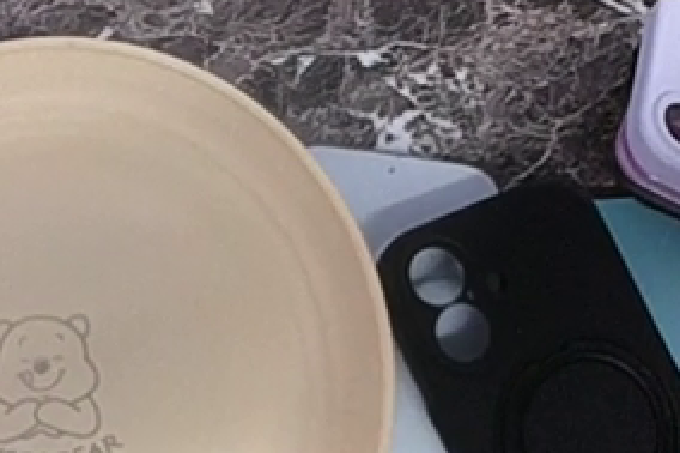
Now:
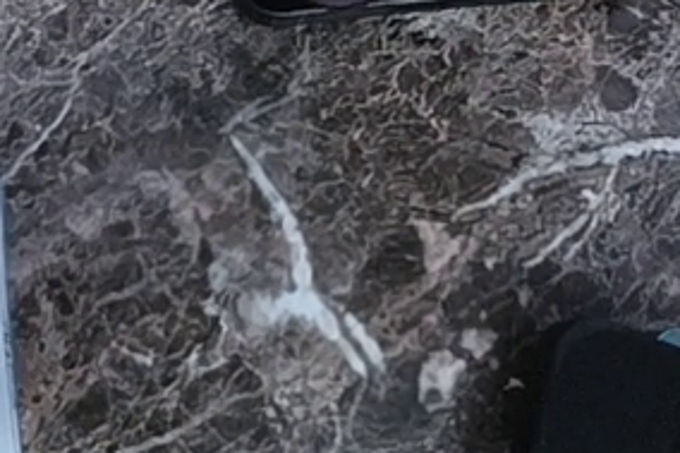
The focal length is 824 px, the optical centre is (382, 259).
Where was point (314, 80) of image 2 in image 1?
out of view
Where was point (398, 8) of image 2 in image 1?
out of view
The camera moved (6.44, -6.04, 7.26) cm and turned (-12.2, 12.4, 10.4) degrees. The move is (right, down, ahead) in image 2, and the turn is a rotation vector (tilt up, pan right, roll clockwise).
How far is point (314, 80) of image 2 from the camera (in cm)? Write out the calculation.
Same point in image 1: out of view, so can't triangulate
Depth by eye ≈ 22.0 cm
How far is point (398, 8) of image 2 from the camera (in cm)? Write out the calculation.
Same point in image 1: out of view, so can't triangulate
Depth by eye ≈ 23.0 cm
